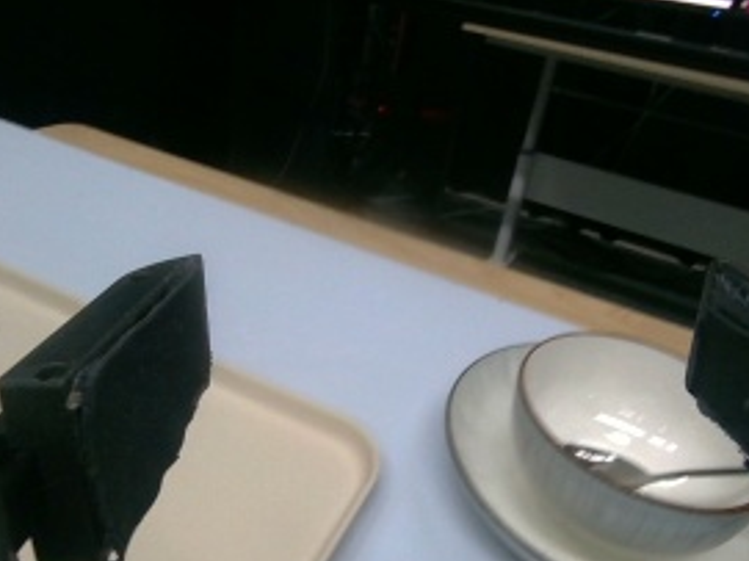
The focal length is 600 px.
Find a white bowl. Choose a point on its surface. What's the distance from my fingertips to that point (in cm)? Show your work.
Where the fingertips would meet: pixel (436, 297), depth ≈ 11.2 cm
White bowl: pixel (603, 396), depth ≈ 31.8 cm
Ahead = object depth - fingertip depth = 31.8 - 11.2 = 20.6 cm
Right of the fingertips ≈ 10.6 cm
Down from the fingertips ≈ 6.5 cm
Total distance = sqrt(ahead^2 + right^2 + down^2) = sqrt(20.6^2 + 10.6^2 + 6.5^2) = 24.1 cm
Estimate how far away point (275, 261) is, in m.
0.492
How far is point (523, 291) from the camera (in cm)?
55.2
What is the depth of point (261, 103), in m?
1.550
